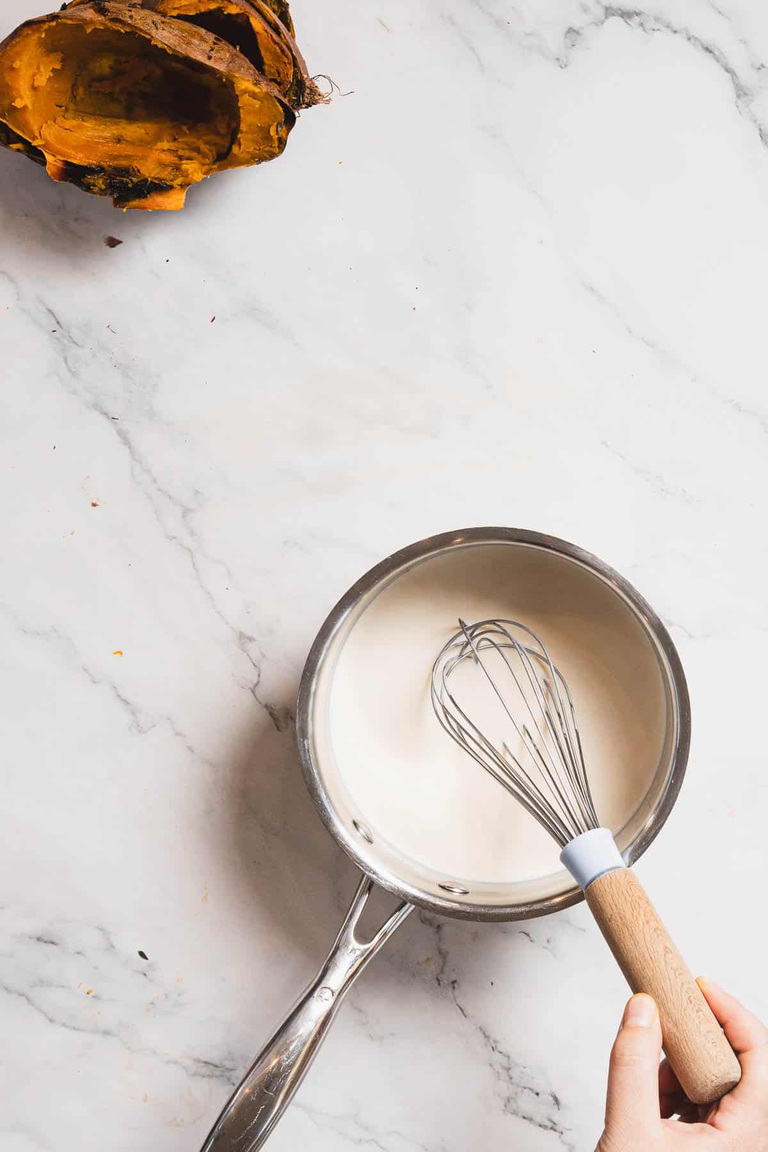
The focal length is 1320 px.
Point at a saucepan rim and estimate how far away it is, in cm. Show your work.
Location: (383, 578)
Opposite edges: (327, 824), (648, 606)
Span in pixels = √((648 - 327)² + (824 - 606)²) = 388 px
Real span ≈ 15.8 cm
Depth = focal length × real span / span in pixels = 1320 × 15.8 / 388 = 53.8 cm
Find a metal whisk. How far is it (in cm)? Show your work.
Location: (577, 827)
Opposite edges: (459, 620), (722, 1094)
Span in pixels = √((722 - 459)² + (1094 - 620)²) = 542 px
Real span ≈ 23.1 cm
Depth = focal length × real span / span in pixels = 1320 × 23.1 / 542 = 56.3 cm
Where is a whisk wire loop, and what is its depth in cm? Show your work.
Location: (523, 719)
Opposite edges: (461, 620), (578, 834)
Span in pixels = √((578 - 461)² + (834 - 620)²) = 244 px
Real span ≈ 10.8 cm
Depth = focal length × real span / span in pixels = 1320 × 10.8 / 244 = 58.4 cm
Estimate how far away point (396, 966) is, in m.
0.601
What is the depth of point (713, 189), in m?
0.615
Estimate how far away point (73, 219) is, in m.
0.624
